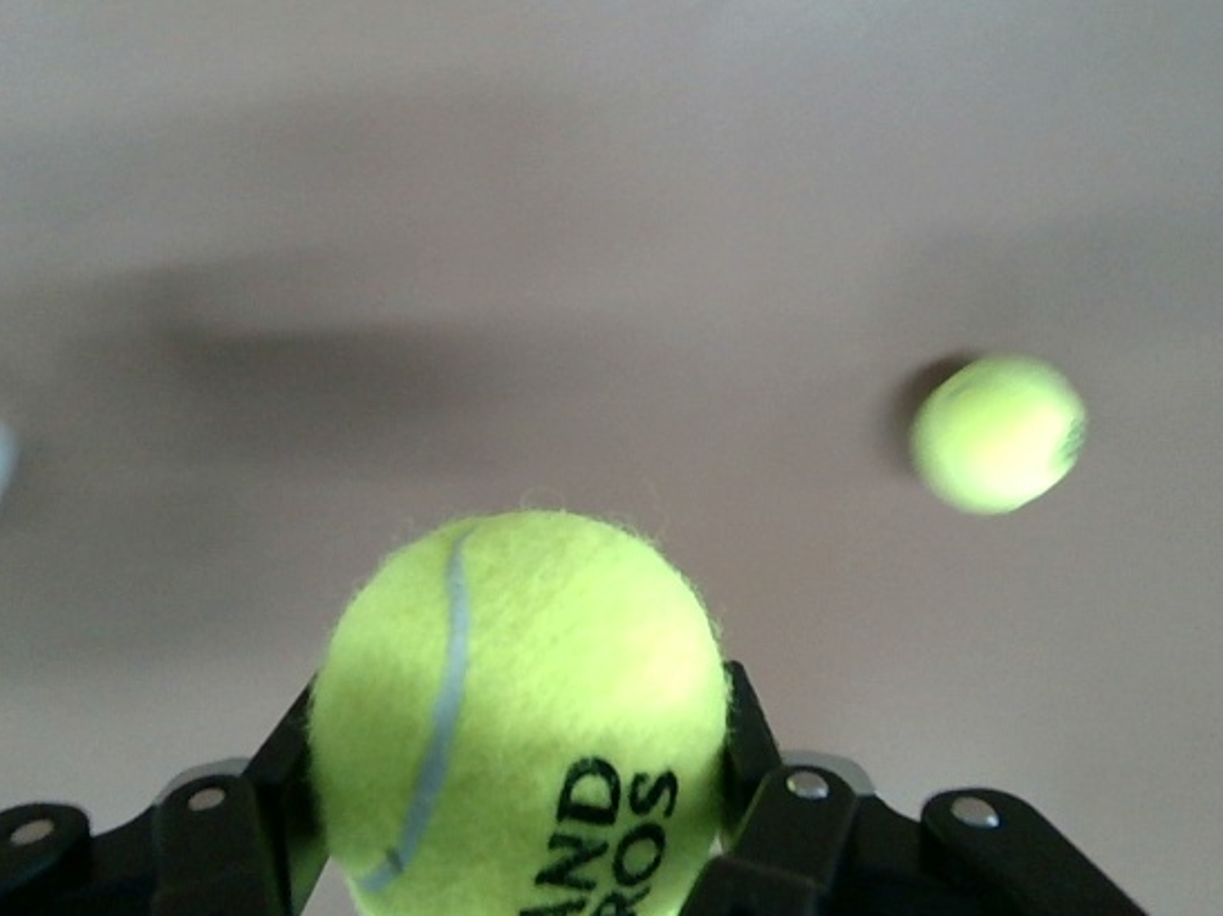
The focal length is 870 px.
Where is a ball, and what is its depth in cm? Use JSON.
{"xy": [520, 697], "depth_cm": 10.9}
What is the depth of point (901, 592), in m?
0.487
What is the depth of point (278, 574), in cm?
46.6
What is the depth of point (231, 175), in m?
0.388
